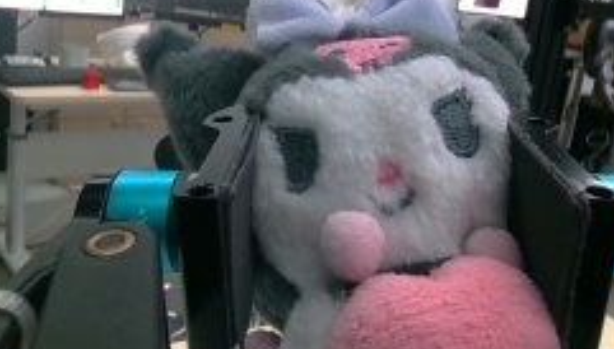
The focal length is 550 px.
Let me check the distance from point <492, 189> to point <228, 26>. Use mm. about 1866 mm
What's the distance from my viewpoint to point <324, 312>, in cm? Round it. about 7 cm
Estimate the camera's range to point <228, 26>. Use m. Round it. about 1.85 m
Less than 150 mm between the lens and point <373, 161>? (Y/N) Y
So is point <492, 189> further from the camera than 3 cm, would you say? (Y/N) Y
